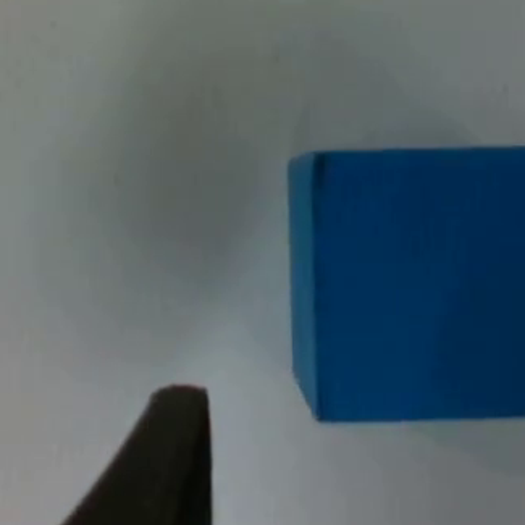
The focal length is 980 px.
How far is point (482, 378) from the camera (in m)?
0.176
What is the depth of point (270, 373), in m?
0.225
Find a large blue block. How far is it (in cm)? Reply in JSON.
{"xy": [433, 283], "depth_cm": 17.6}
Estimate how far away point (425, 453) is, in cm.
22.6
